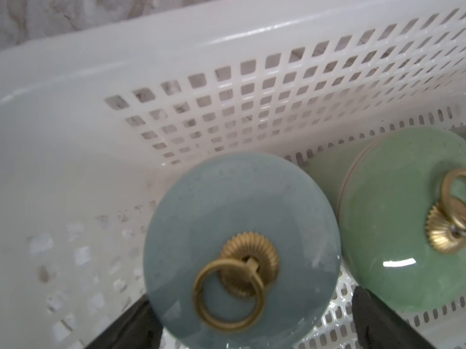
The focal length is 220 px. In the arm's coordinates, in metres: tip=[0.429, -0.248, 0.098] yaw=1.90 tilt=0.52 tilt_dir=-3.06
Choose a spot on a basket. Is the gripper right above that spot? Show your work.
Basket: pixel (120, 45)
Spot straight below the gripper: (259, 300)
Offset right in the image: about -0.046 m
Offset up in the image: about 0.088 m
Image right, in the arm's axes = (cos(yaw), sin(yaw)) = (cos(1.90), sin(1.90)) = (-0.323, 0.946)
Image up, in the arm's axes = (-sin(yaw), cos(yaw)) = (-0.946, -0.323)
Move = offset right * image right + offset up * image up = -0.046 * (-0.323, 0.946) + 0.088 * (-0.946, -0.323) = (-0.068, -0.072) m
New position = tip + move = (0.429, -0.248) + (-0.068, -0.072) = (0.361, -0.320) m
Distance to move = sqrt((-0.068)^2 + (-0.072)^2) = 0.099 m
Lined up (within 0.02 m)? 0.099 >= 0.02, so no
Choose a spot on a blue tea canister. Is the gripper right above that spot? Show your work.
Blue tea canister: pixel (240, 212)
Spot straight below the gripper: (259, 300)
Offset right in the image: about -0.009 m
Offset up in the image: about 0.038 m
Image right, in the arm's axes = (cos(yaw), sin(yaw)) = (cos(1.90), sin(1.90)) = (-0.323, 0.946)
Image up, in the arm's axes = (-sin(yaw), cos(yaw)) = (-0.946, -0.323)
Move = offset right * image right + offset up * image up = -0.009 * (-0.323, 0.946) + 0.038 * (-0.946, -0.323) = (-0.033, -0.021) m
New position = tip + move = (0.429, -0.248) + (-0.033, -0.021) = (0.396, -0.269) m
Distance to move = sqrt((-0.033)^2 + (-0.021)^2) = 0.039 m
Lined up (within 0.02 m)? 0.039 >= 0.02, so no
